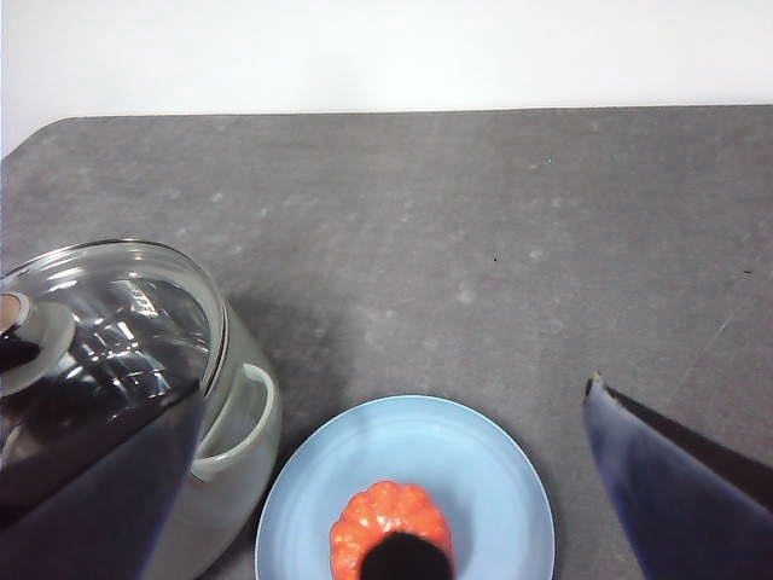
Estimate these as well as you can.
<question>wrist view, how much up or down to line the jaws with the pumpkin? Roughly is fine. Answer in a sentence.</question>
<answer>In the gripper's frame, the pumpkin sits relative to its pointing line, up or down, at 7 in down.</answer>
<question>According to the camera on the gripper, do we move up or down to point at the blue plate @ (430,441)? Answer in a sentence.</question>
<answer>From the wrist cam's viewpoint, getting the tool on the blue plate means going down.</answer>
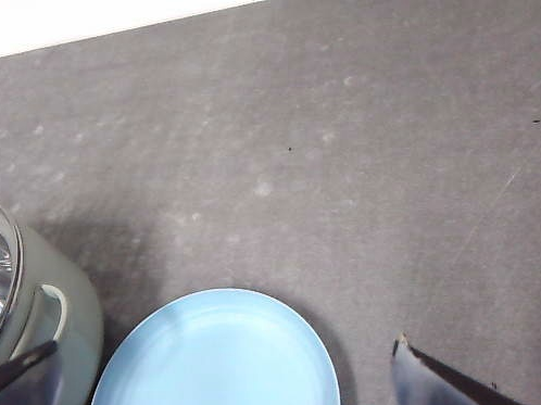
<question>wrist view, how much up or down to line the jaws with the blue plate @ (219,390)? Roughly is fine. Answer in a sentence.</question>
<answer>In the gripper's frame, the blue plate sits relative to its pointing line, up or down, at 7 in down.</answer>
